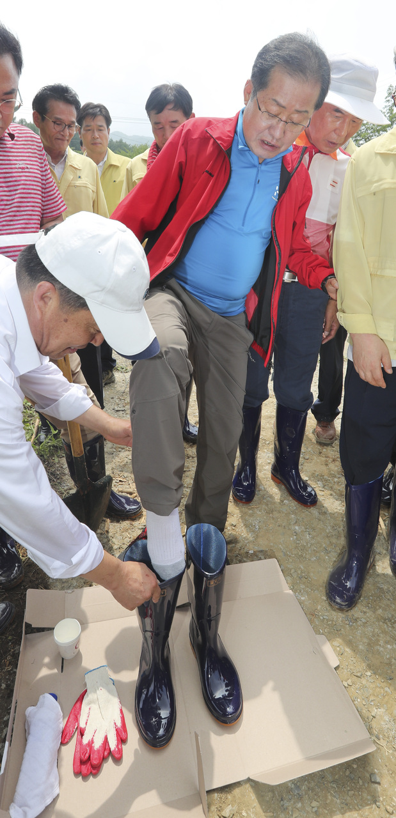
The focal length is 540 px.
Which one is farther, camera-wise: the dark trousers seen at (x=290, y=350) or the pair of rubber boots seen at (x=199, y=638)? My answer is the dark trousers.
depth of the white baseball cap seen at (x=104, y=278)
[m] 0.881 meters or so.
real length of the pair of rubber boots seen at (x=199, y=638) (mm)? My estimate is 489 millimeters.
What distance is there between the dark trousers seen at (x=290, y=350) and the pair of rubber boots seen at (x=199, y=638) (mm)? About 924 millimeters, straight-line.
